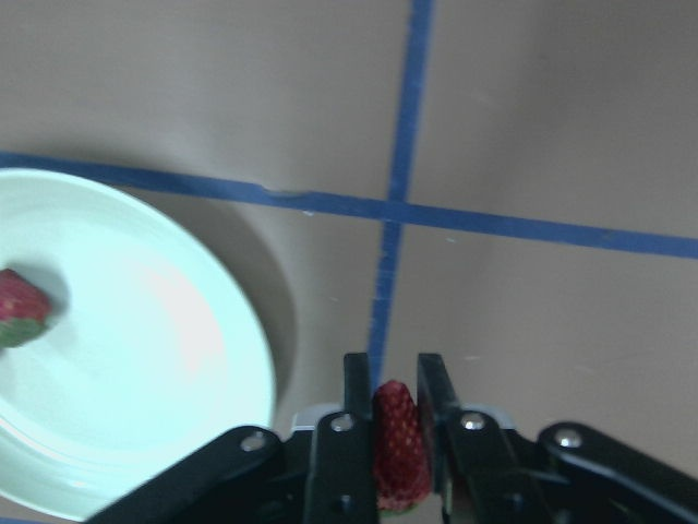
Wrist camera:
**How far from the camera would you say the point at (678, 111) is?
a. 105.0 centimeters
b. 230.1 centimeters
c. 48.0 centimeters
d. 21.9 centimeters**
d

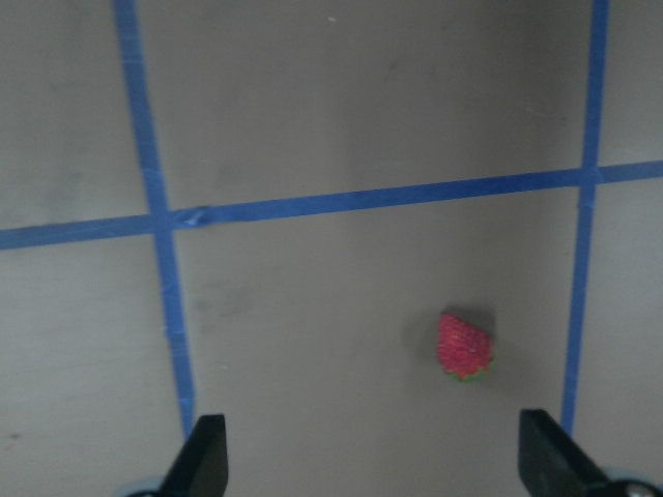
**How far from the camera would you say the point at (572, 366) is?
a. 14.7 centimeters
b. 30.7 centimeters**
b

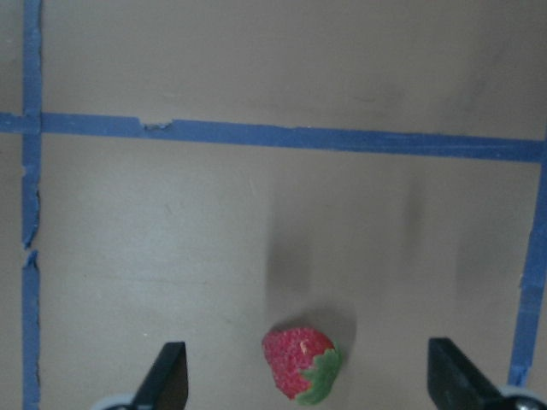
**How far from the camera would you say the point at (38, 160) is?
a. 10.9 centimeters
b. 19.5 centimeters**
b

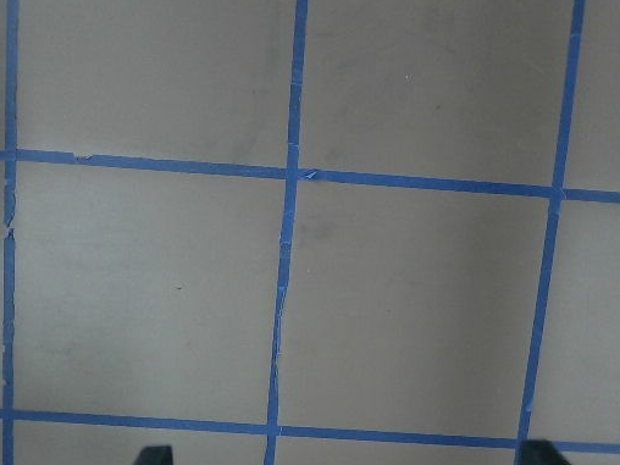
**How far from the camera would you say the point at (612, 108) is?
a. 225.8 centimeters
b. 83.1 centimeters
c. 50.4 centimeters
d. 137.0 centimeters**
c

